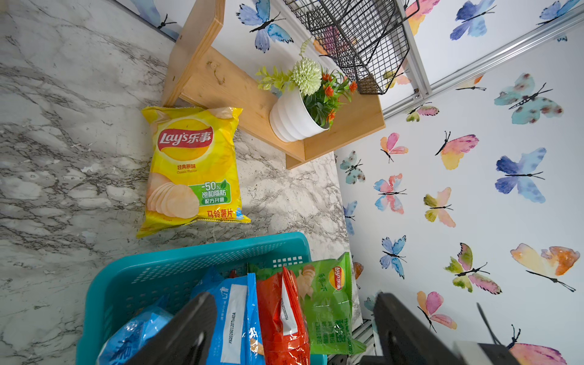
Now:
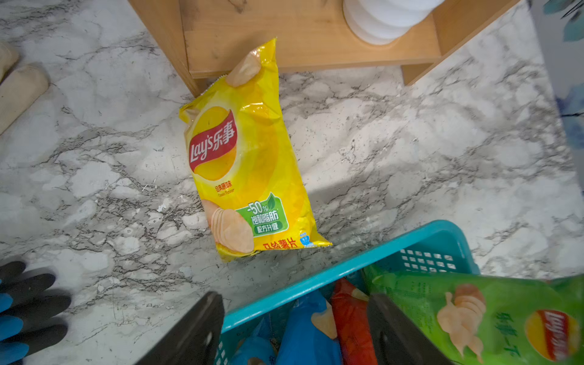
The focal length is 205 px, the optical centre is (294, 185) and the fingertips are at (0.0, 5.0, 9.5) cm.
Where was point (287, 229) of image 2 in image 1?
[230, 203]
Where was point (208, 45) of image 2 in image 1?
[197, 87]
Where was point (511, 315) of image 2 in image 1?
[324, 273]
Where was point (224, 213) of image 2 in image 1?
[173, 187]
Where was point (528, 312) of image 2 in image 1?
[329, 270]
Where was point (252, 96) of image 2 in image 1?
[226, 127]
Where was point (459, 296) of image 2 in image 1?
[304, 270]
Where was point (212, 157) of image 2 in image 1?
[184, 146]
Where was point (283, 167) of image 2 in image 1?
[234, 169]
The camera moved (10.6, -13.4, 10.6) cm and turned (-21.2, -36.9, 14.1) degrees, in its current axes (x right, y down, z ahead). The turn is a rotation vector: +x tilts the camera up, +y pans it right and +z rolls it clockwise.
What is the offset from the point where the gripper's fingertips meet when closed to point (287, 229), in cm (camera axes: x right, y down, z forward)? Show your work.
Same point in image 1: (230, 203)
Lens distortion: small
With the camera's turn undone = (230, 203) rotated by (21.2, 36.9, -14.1) degrees = (364, 122)
Shift in y = 122 - 229 = -107 px
Pixels from centre = 122 - 185 = -63 px
Depth = (focal length × move down - pixels from centre × move ahead) / shift = (205 × (-13.4) - (-63) × 10.6) / (-107) = (-2747 - (-667.8)) / (-107) = -2079.2 / (-107) = 19.4 cm
Right of the camera ≈ -0.6 cm
Down from the camera ≈ 3.9 cm
From the fingertips = (right, down, depth) - fingertips = (-0.6, 3.9, 19.4) - (0.0, 5.0, 9.5) = (-0.6, -1.1, 9.9) cm
Between the fingers? no
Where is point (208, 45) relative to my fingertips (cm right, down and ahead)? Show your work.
Same point in image 1: (197, 87)
Lens distortion: small
With the camera's turn undone = (197, 87) rotated by (21.2, 36.9, -14.1) degrees = (296, 7)
Shift in x = 296 - 208 = 88 px
Pixels from centre = 296 - 294 = 2 px
Depth = (focal length × move right - pixels from centre × move ahead) / shift = (205 × 10.6 - 2 × 10.6) / 88 = (2173 - 21.2) / 88 = 2151.8 / 88 = 24.5 cm
Right of the camera ≈ -10.3 cm
Down from the camera ≈ -15.8 cm
From the fingertips = (right, down, depth) - fingertips = (-10.3, -15.8, 24.5) - (0.0, 5.0, 9.5) = (-10.3, -20.8, 15.0) cm
Between the fingers? no
